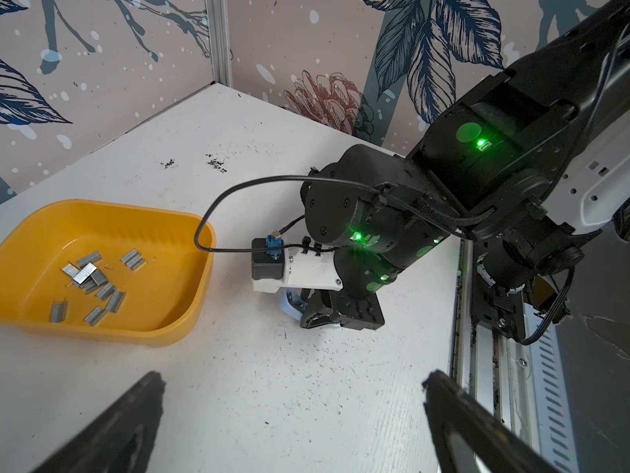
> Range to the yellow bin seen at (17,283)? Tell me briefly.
Close to 32.9 centimetres.
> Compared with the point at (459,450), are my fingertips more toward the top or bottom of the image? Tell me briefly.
The fingertips are closer to the top edge than the point at (459,450).
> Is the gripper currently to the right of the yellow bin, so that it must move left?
yes
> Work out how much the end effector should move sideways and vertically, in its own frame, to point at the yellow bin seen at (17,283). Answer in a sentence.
Move the gripper 33.7 centimetres to the left and 11.4 centimetres down.
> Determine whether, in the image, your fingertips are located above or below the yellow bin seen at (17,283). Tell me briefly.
The fingertips appear below the yellow bin seen at (17,283) in the image.
